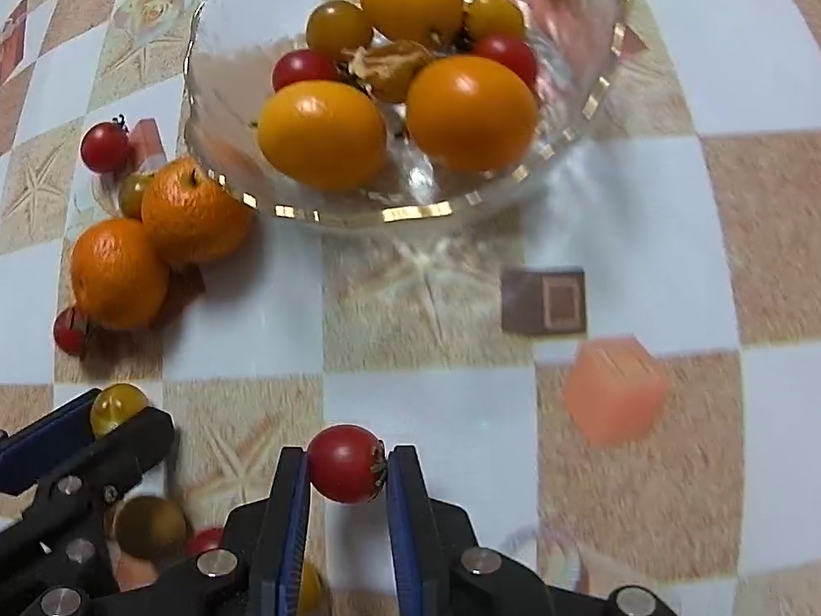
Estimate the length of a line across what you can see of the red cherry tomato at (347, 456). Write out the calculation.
Physical size ≈ 2.0 cm
Edge pixels: (347, 424), (347, 504)
Size in pixels = 504 − 424 = 80 px
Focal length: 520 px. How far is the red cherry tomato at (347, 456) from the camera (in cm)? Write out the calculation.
Depth = focal length × physical size ÷ size in pixels = 520 × 2.0 ÷ 80 = 13.0 cm
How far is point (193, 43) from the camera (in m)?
0.135
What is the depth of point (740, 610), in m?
0.102
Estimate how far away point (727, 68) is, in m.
0.120
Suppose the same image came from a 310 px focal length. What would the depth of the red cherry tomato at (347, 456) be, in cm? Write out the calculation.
Depth = focal length × physical size ÷ size in pixels = 310 × 2.0 ÷ 80 = 7.8 cm
